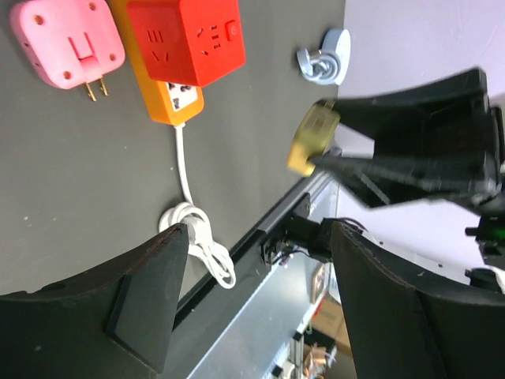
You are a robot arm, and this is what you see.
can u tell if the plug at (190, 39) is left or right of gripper left
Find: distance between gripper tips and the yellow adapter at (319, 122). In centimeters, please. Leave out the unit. 12.7
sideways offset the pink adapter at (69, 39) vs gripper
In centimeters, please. left by 13.4
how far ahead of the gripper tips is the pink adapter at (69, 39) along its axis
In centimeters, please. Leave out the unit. 13.6
